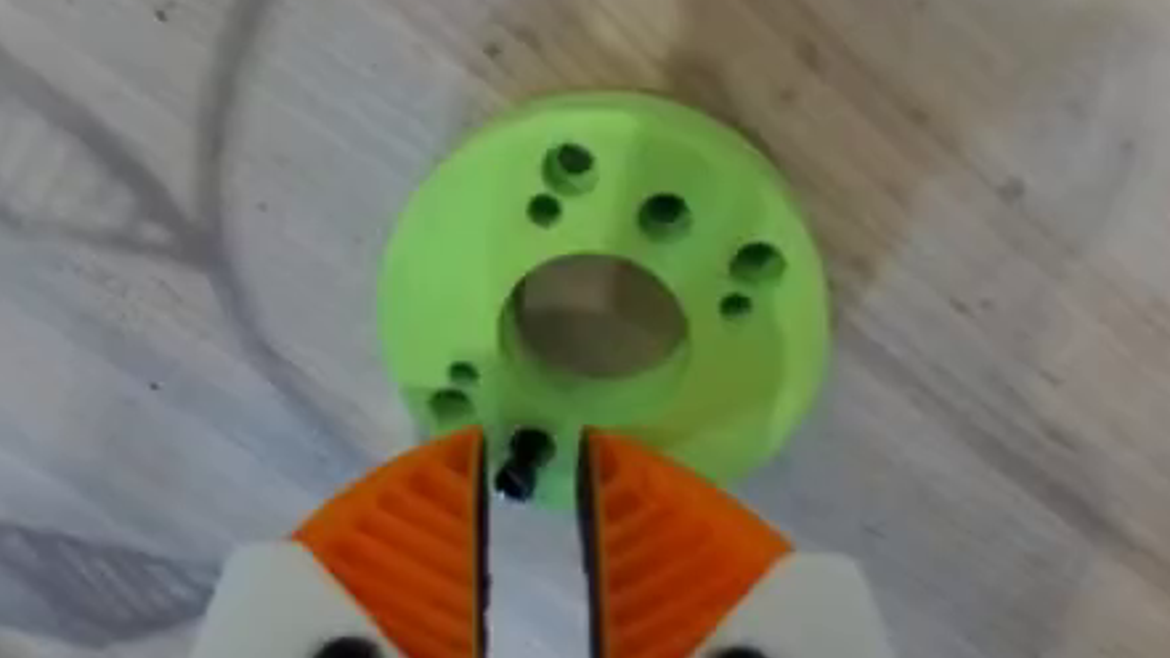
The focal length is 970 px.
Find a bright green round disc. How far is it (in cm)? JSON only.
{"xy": [600, 173], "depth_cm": 17.2}
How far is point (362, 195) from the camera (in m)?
0.203
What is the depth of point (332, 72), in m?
0.191
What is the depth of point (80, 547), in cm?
27.5
